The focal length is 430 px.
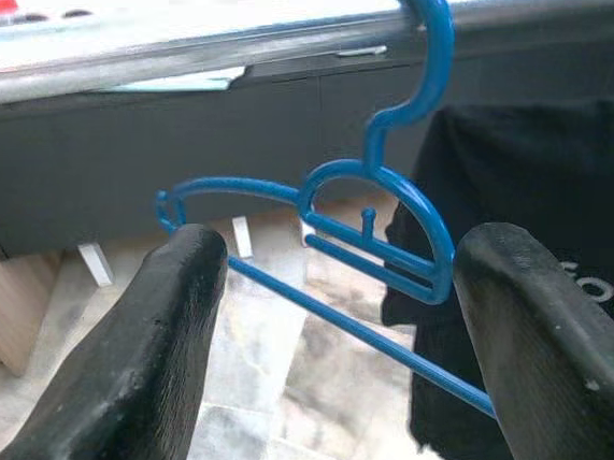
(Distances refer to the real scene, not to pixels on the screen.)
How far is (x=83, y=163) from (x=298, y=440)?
680mm

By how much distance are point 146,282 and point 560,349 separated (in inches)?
2.55

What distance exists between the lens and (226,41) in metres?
0.123

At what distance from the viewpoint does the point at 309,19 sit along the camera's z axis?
0.121 meters

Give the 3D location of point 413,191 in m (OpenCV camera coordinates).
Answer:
(0.035, -0.012, 0.141)

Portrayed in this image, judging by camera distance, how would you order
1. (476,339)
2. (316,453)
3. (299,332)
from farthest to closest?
(299,332) → (316,453) → (476,339)

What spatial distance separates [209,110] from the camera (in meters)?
0.836

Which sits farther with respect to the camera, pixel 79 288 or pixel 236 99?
pixel 79 288

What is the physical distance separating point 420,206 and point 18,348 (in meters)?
1.083

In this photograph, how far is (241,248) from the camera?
1.166m

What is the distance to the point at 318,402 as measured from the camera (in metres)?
0.865

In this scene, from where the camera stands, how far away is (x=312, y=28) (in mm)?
123

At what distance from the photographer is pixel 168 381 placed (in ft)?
0.200

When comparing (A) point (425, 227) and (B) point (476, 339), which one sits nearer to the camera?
(B) point (476, 339)

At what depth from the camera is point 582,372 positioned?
0.059 m

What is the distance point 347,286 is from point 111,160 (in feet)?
2.031

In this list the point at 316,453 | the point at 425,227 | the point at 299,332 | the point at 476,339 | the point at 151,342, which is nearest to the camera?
the point at 151,342

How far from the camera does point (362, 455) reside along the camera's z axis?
78.5cm

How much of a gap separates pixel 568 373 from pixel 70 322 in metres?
1.168

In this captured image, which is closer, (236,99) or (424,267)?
(424,267)

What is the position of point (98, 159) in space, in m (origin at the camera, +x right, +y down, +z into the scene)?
(-0.414, -0.139, 0.864)

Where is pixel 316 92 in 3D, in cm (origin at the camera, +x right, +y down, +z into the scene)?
(2.0, -27.3, 87.2)

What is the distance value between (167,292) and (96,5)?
119.6cm
